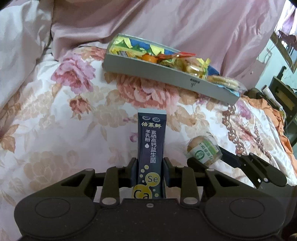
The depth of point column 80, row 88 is 24.2 cm.
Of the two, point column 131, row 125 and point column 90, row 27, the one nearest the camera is point column 131, row 125.
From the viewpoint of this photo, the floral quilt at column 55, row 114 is 19.8 cm away.
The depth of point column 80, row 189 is 6.5 cm.
